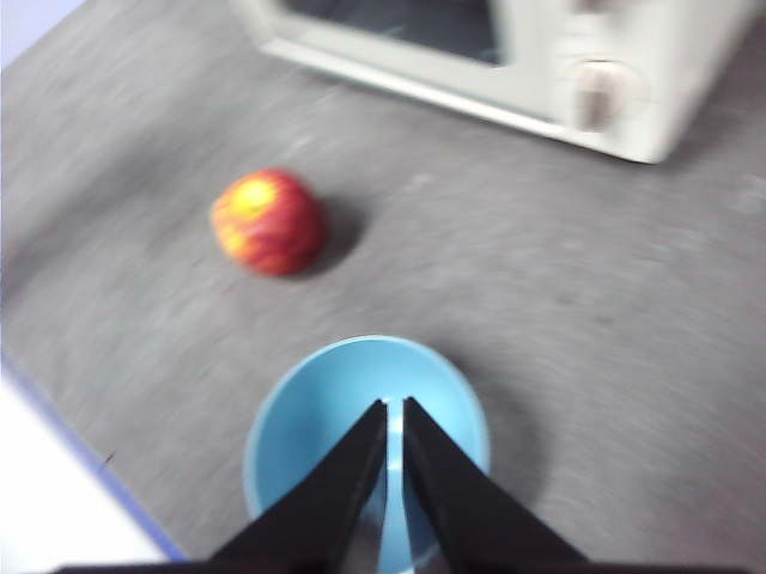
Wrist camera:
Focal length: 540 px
Question: If the gripper were to line up with the bowl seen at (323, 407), would it shift left or right?
Answer: Left.

Question: If the gripper were to line up with the apple, would it shift left or right?
Answer: Left.

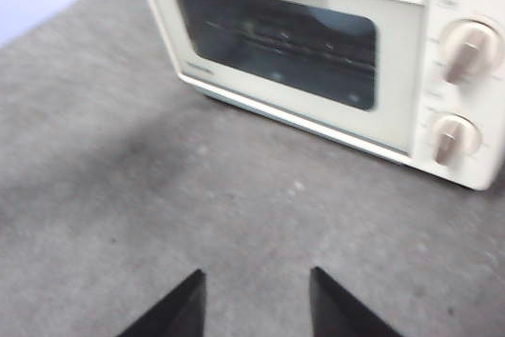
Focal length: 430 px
Question: If the gripper were to line up with the cream-white TOSHIBA oven seen at (342, 47), would it shift left or right?
Answer: Right.

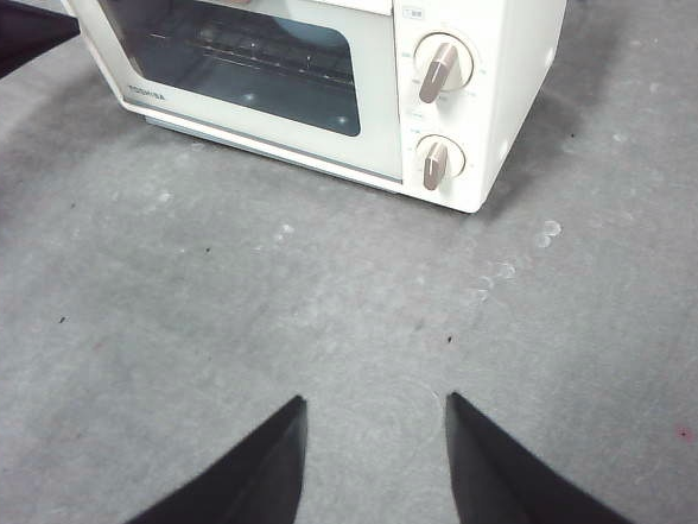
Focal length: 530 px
Question: If the gripper were to line up with the bowl seen at (305, 30), would it shift left or right?
Answer: Left.

